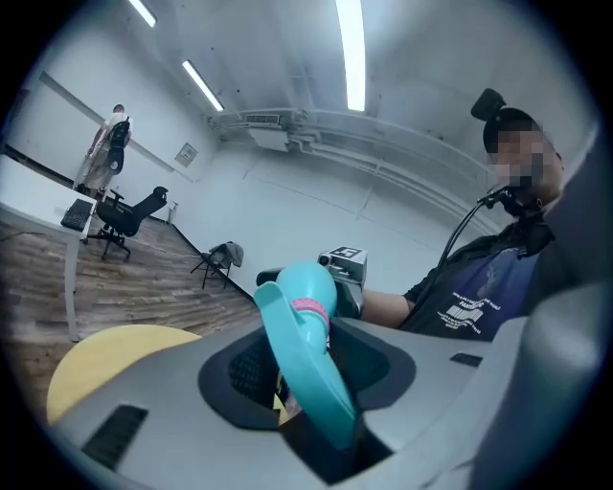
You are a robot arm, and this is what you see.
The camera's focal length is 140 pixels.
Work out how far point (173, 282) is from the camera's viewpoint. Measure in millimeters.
About 1684mm.
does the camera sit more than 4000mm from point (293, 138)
no
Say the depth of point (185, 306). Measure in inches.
Roughly 57.0in from the viewpoint.
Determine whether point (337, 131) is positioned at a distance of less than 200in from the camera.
yes
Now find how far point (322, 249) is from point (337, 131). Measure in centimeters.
I'd say 242.1cm.
